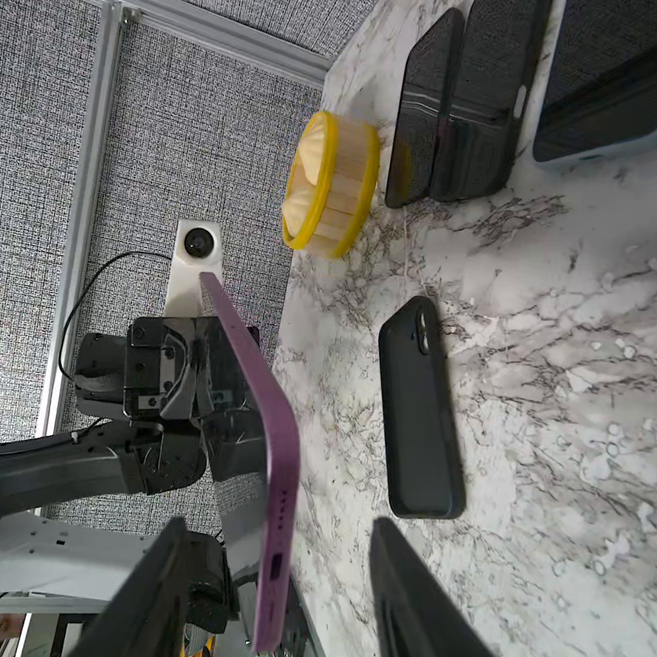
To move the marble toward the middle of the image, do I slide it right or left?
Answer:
left
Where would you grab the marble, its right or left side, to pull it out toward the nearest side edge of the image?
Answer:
right
